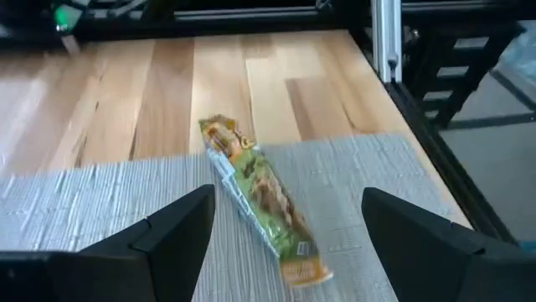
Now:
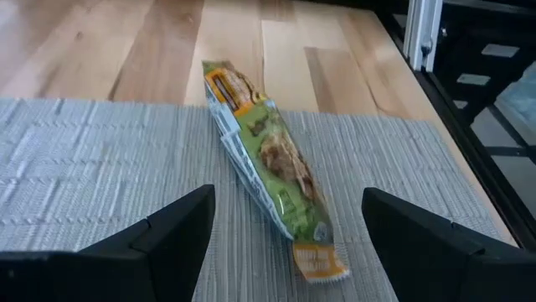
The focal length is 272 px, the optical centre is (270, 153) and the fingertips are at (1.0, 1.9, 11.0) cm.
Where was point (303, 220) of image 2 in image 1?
[286, 243]
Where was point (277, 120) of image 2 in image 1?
[262, 162]
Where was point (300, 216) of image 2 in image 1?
[284, 240]
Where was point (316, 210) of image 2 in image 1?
[297, 234]
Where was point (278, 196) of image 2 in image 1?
[268, 226]
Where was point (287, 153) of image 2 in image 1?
[272, 189]
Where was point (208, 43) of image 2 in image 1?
[202, 90]
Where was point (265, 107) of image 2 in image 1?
[252, 152]
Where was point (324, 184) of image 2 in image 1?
[309, 204]
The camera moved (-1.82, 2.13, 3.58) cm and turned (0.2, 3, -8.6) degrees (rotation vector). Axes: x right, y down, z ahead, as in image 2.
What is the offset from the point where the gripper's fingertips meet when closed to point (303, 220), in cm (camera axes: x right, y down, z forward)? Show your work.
In image 1: (286, 243)
Lens distortion: small
Corrected for the turn = (286, 243) rotated by (-0.2, -3, 8.6) degrees = (258, 244)
Parallax in x = 258 - 303 = -45 px
Pixels from centre = 258 - 270 = -12 px
Depth = (focal length * move right - pixels from centre * move ahead) / parallax = (272 * (-1.82) - (-12) * 3.58) / (-45) = (-495.04 - (-42.96)) / (-45) = -452.08 / (-45) = 10.0 cm
Right of the camera = (x - centre x) * depth / focal length = (303 - 270) * 10.0 / 272 = 1.2 cm
Down from the camera = (y - centre y) * depth / focal length = (220 - 153) * 10.0 / 272 = 2.5 cm
Offset = (right, down, depth) - fingertips = (1.2, 2.5, 10.0) - (1.0, 1.9, 11.0) = (0.2, 0.6, -1.0) cm
If I closed now, would that point be between the fingertips? yes
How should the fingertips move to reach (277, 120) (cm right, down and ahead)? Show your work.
In image 1: (262, 162)
Lens distortion: small
Corrected for the turn = (262, 162) rotated by (-0.2, -3, 8.6) degrees = (246, 161)
Parallax in y = 161 - 120 = 41 px
Pixels from centre = 161 - 153 = 8 px
Depth = (focal length * move down - pixels from centre * move ahead) / parallax = (272 * 2.13 - 8 * 3.58) / 41 = (579.36 - 28.64) / 41 = 550.72 / 41 = 13.4 cm
Right of the camera = (x - centre x) * depth / focal length = (277 - 270) * 13.4 / 272 = 0.3 cm
Down from the camera = (y - centre y) * depth / focal length = (120 - 153) * 13.4 / 272 = -1.6 cm
Offset = (right, down, depth) - fingertips = (0.3, -1.6, 13.4) - (1.0, 1.9, 11.0) = (-0.7, -3.5, 2.4) cm
If I closed now, would that point be between the fingertips? no
